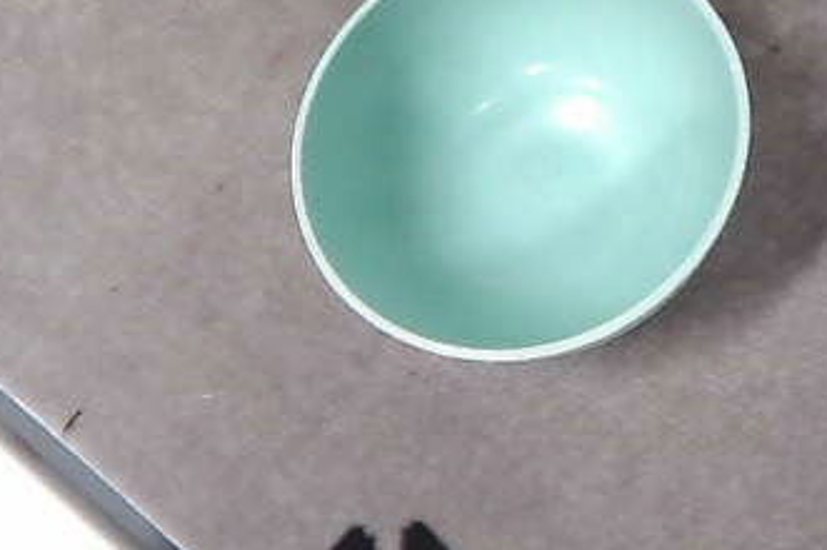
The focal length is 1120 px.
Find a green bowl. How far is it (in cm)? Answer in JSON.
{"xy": [525, 118], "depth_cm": 33.9}
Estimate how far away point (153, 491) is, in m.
0.356
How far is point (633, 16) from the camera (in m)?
0.302
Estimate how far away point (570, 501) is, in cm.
31.6
